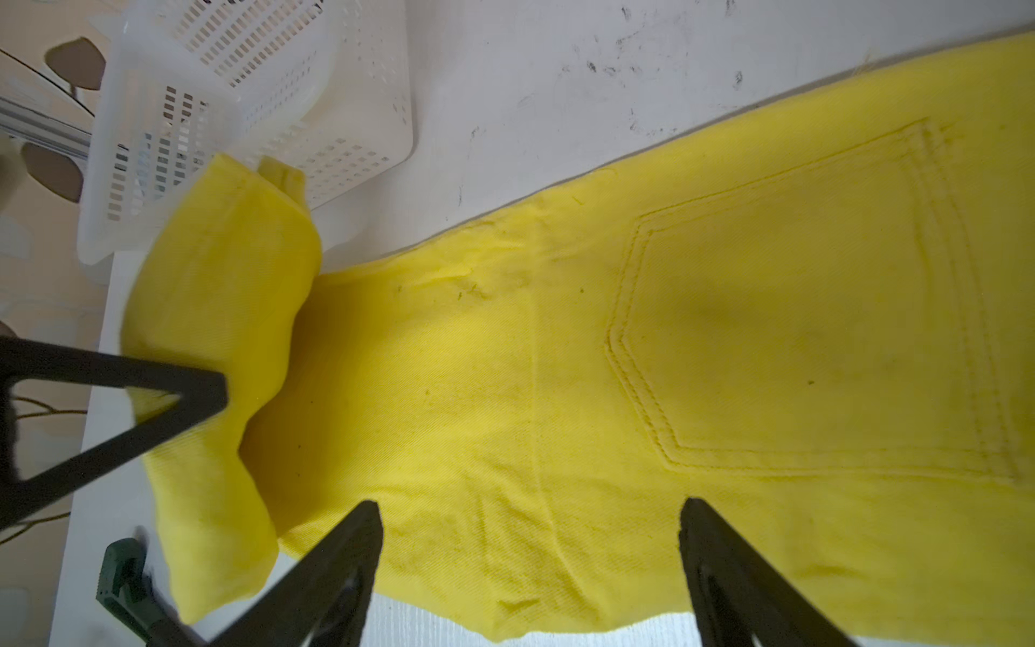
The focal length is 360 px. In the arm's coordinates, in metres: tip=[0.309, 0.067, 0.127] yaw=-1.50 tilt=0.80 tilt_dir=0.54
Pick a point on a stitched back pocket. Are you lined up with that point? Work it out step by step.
Stitched back pocket: pixel (799, 353)
Spot straight below the gripper: (606, 464)
Offset right in the picture ≈ 0.087 m
Offset up in the picture ≈ 0.047 m
Picture right, in the arm's axes = (cos(yaw), sin(yaw)) = (cos(-1.50), sin(-1.50)) = (0.071, -0.997)
Picture up, in the arm's axes = (-sin(yaw), cos(yaw)) = (0.997, 0.071)
Move = offset right × picture right + offset up × picture up = 0.087 × (0.071, -0.997) + 0.047 × (0.997, 0.071) = (0.053, -0.083) m
Target = tip + move = (0.309, 0.067) + (0.053, -0.083) = (0.362, -0.016) m
Distance to move = √(0.053² + (-0.083)²) = 0.098 m
Lined up (within 0.02 m)? 0.098 ≥ 0.02, so no
